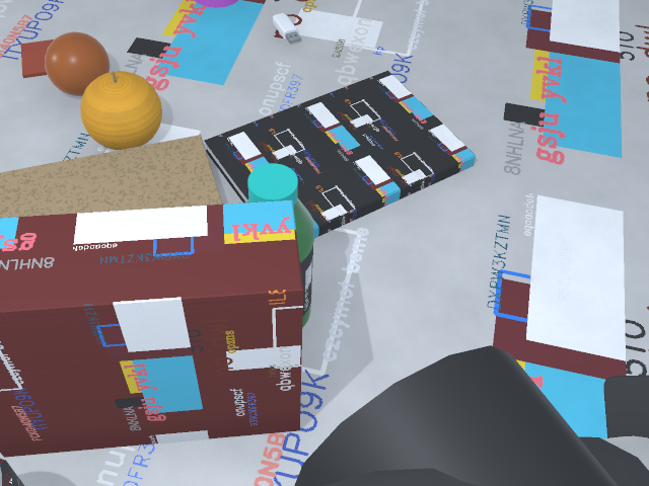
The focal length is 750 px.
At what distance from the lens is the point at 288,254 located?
38.6 centimetres

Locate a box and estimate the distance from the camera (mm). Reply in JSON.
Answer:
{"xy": [105, 324], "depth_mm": 376}

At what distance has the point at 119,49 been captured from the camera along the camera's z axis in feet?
2.445

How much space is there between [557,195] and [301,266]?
0.267m

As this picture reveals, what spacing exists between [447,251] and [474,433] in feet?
1.310

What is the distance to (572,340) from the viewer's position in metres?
0.551

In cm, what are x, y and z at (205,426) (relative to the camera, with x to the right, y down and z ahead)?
(-7.6, 11.7, 47.8)

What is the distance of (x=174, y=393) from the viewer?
1.442 feet

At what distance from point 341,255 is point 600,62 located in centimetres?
36.6

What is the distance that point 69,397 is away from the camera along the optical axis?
429mm

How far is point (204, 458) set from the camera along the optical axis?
48.5 cm

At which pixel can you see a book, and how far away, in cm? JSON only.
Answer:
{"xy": [347, 150], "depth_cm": 64.9}

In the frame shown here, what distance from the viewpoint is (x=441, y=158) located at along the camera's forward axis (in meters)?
0.646

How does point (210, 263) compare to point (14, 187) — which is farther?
point (14, 187)

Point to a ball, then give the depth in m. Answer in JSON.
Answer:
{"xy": [75, 62], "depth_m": 0.657}

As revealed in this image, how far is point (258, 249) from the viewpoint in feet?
1.270

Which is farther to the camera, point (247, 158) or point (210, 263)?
point (247, 158)

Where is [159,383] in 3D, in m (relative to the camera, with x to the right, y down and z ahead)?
(-0.094, 0.080, 0.428)

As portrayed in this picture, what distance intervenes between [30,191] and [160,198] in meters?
0.102

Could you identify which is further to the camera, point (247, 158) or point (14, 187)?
point (247, 158)
